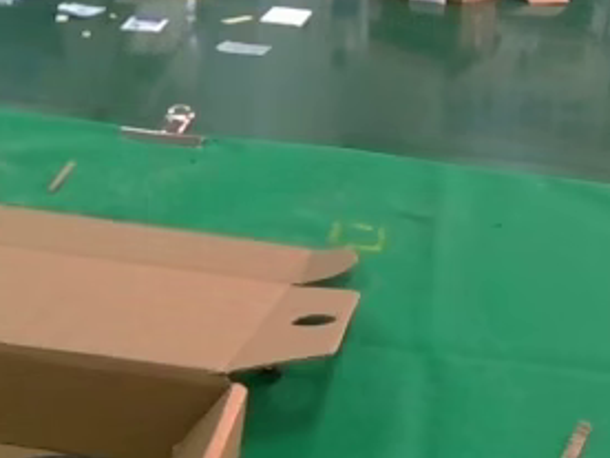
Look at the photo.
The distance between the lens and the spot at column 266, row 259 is 59.1 centimetres.
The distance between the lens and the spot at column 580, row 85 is 327.4 centimetres.
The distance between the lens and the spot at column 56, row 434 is 42.6 centimetres.
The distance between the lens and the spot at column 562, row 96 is 316.9 centimetres.
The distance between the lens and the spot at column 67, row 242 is 59.9 centimetres.
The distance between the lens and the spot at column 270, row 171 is 72.1 centimetres.
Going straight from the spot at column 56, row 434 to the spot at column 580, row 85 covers 315.6 centimetres.
